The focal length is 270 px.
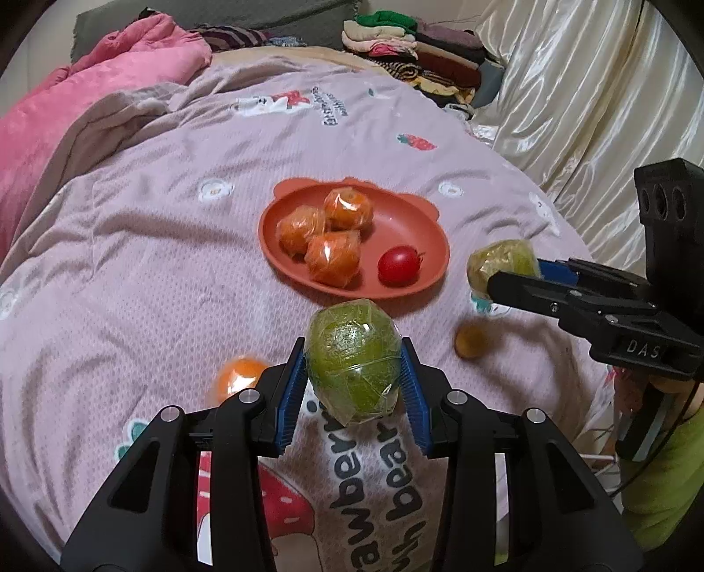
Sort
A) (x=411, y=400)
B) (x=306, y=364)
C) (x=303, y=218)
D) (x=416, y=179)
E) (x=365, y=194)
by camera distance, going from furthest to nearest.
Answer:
(x=416, y=179), (x=365, y=194), (x=303, y=218), (x=306, y=364), (x=411, y=400)

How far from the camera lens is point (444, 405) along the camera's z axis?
73mm

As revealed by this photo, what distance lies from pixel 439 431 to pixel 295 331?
0.125 metres

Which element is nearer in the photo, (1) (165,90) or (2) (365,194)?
(2) (365,194)

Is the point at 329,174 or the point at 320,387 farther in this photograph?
the point at 329,174

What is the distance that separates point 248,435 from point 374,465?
109 millimetres

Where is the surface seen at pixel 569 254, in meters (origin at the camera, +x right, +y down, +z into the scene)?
(0.356, -0.044, 0.337)

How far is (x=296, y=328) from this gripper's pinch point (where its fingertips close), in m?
0.057

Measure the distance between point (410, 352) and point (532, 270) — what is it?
3.77 inches

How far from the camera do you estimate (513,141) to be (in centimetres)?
112.0

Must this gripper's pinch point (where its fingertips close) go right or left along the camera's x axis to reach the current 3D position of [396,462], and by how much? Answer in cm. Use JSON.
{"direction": "right", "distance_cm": 2.8}

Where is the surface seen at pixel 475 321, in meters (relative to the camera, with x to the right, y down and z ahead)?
(0.106, 0.034, 0.213)

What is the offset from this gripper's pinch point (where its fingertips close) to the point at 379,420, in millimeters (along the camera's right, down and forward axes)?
(18, 54, 25)

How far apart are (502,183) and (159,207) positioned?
0.465 meters

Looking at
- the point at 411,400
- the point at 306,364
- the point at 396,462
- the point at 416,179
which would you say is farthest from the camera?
the point at 416,179

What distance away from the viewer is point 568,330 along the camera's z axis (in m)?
0.100

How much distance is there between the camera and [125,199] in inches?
6.76

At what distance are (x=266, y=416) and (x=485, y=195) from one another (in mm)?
368

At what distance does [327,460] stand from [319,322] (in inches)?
3.54

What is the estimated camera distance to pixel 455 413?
70 millimetres

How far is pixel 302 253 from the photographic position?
205mm

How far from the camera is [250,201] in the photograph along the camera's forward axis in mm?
230

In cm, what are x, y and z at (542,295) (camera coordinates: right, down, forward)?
(9.5, 0.7, 11.1)

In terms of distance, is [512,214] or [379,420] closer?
[379,420]

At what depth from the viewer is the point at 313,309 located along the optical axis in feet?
0.611

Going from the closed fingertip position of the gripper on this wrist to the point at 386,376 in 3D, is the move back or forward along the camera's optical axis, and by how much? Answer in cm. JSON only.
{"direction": "back", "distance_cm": 3.2}

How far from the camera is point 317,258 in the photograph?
179 millimetres
